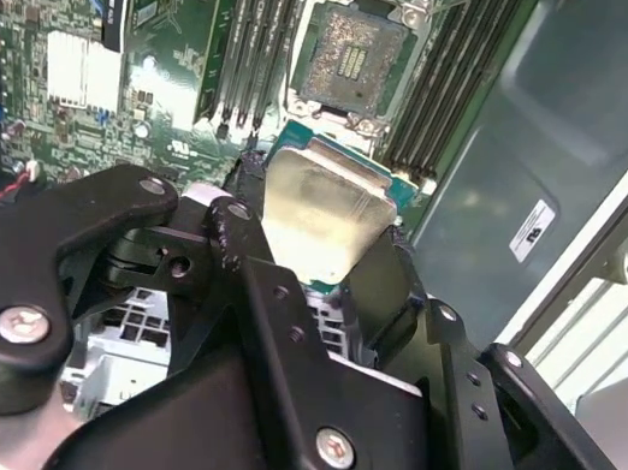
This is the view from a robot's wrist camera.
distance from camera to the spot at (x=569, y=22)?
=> I'd estimate 10.3 inches.
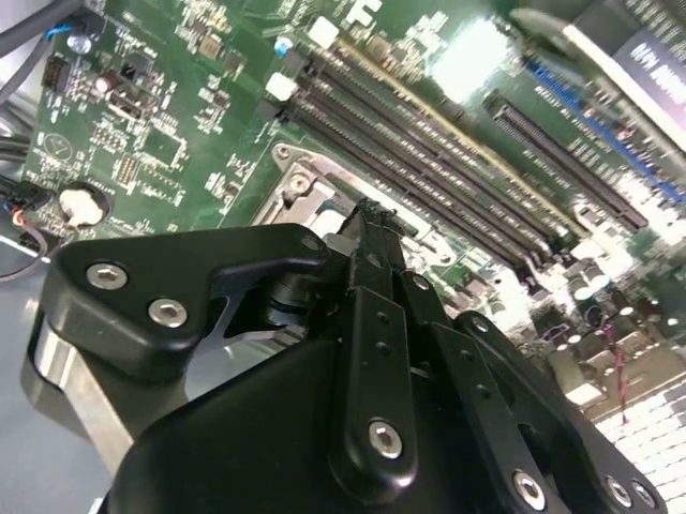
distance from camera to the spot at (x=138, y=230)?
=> I'd estimate 8.4 inches.
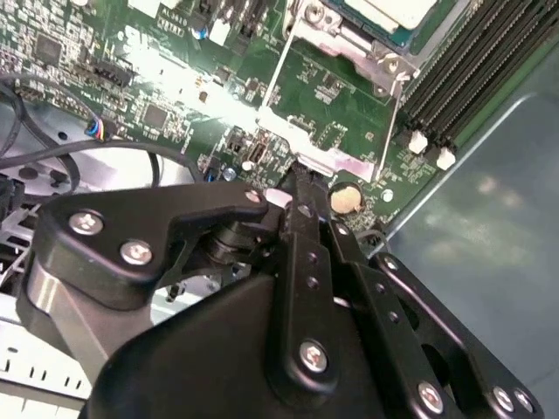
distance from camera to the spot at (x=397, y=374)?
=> I'd estimate 2.7 inches.
